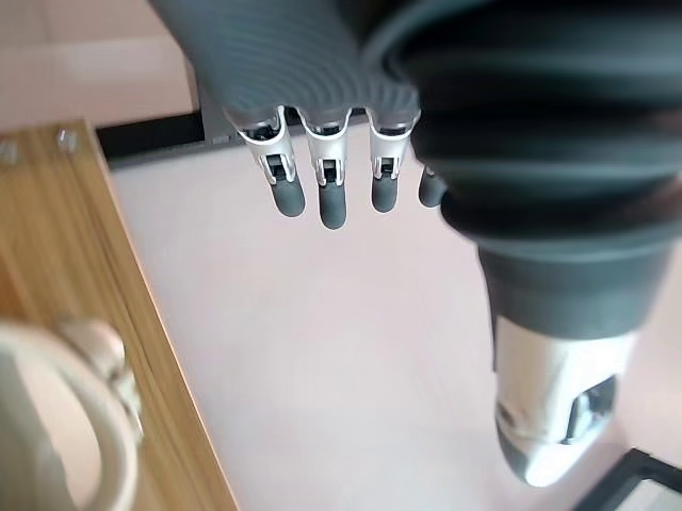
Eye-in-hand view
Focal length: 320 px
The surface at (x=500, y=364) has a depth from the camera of 2.8 in.
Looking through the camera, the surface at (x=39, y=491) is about 5.7 in away.
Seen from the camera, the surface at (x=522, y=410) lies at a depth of 2.6 in.
